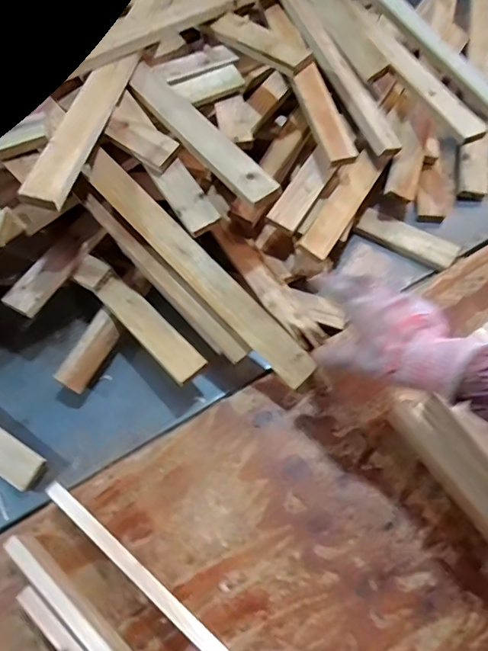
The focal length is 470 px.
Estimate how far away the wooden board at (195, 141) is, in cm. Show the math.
Opposite edges: (133, 74), (268, 199)
Actual size ~ 22.6 cm
Size in the image = sqrt((268 - 133)**2 + (199 - 74)**2) = 184 px
Distance from the camera = focal length * actual size / size in the image = 470 * 22.6 / 184 = 57.7 cm
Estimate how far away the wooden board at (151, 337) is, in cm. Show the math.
Opposite edges: (104, 283), (195, 374)
Actual size ~ 15.8 cm
Size in the image = sqrt((195 - 104)**2 + (374 - 283)**2) = 129 px
Distance from the camera = focal length * actual size / size in the image = 470 * 15.8 / 129 = 57.6 cm
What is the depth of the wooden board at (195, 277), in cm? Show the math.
Opposite edges: (92, 163), (307, 378)
Actual size ~ 35.8 cm
Size in the image = sqrt((307 - 92)**2 + (378 - 163)**2) = 304 px
Distance from the camera = focal length * actual size / size in the image = 470 * 35.8 / 304 = 55.3 cm
